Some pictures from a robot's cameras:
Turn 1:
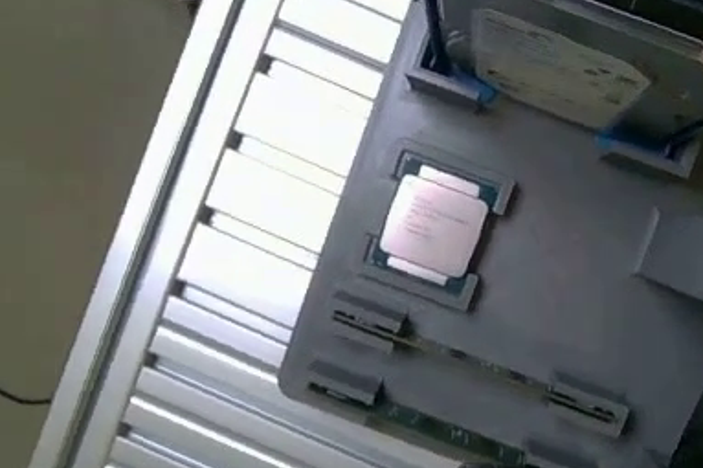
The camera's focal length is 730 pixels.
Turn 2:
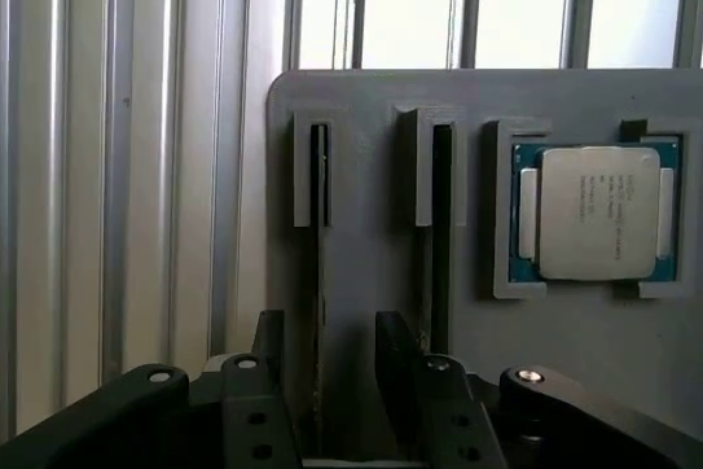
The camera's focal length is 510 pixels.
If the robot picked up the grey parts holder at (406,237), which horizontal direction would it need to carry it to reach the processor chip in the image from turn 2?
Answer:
right
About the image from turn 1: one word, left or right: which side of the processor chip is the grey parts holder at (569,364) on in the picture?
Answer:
right
